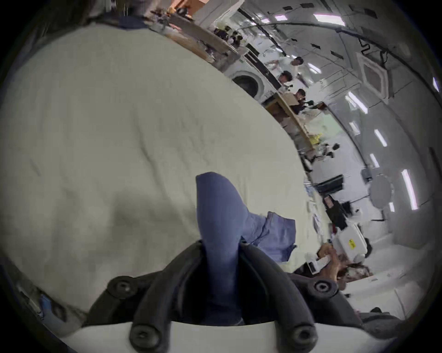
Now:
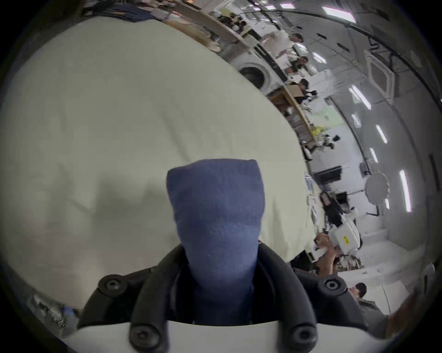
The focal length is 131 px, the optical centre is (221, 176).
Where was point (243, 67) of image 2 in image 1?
[236, 75]
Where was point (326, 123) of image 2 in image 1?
[324, 133]
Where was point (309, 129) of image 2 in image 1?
[307, 139]
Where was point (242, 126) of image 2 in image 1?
[222, 118]
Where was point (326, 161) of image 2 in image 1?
[327, 171]
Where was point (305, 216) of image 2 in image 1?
[305, 224]
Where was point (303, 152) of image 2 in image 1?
[303, 162]
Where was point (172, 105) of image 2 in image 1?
[140, 91]
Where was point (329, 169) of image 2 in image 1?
[331, 179]
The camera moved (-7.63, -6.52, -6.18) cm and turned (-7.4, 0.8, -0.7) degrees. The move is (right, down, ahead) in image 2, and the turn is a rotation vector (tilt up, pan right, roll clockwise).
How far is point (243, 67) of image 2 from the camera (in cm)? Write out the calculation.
Same point in image 1: (236, 75)
Lens distortion: too large to triangulate
Depth ≈ 103.1 cm
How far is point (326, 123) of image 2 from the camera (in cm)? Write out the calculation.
Same point in image 1: (324, 133)
Lens distortion: too large to triangulate
Depth ≈ 370.2 cm
